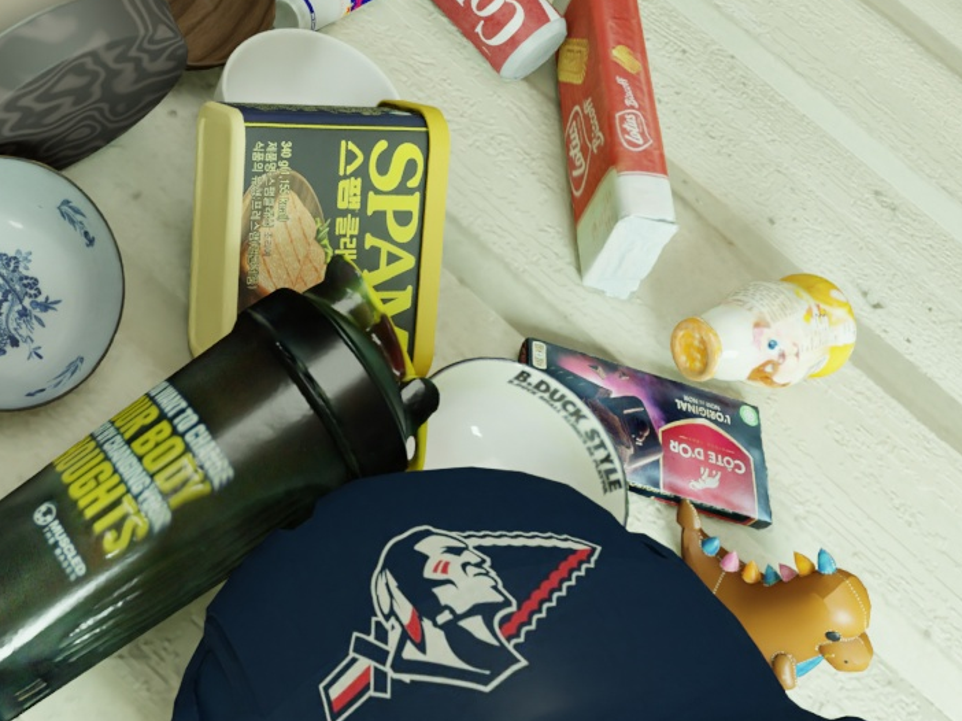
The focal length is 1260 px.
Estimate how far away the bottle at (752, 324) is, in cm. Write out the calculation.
Edge pixels: (672, 357), (853, 312)
Actual size: about 10.7 cm
Apparent size = sqrt((853 - 672)^2 + (357 - 312)^2) = 187 px
Depth = focal length * actual size / apparent size = 1260 * 10.7 / 187 = 72.1 cm
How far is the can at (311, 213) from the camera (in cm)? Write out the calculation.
Edge pixels: (416, 103), (416, 374)
Actual size: about 13.1 cm
Apparent size = 374 - 103 = 271 px
Depth = focal length * actual size / apparent size = 1260 * 13.1 / 271 = 60.9 cm
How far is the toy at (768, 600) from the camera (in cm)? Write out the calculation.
Edge pixels: (685, 499), (815, 666)
Actual size: about 10.3 cm
Apparent size = sqrt((815 - 685)^2 + (666 - 499)^2) = 212 px
Depth = focal length * actual size / apparent size = 1260 * 10.3 / 212 = 61.2 cm
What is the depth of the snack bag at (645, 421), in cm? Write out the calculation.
Edge pixels: (519, 361), (761, 435)
Actual size: about 13.8 cm
Apparent size = sqrt((761 - 519)^2 + (435 - 361)^2) = 253 px
Depth = focal length * actual size / apparent size = 1260 * 13.8 / 253 = 68.7 cm
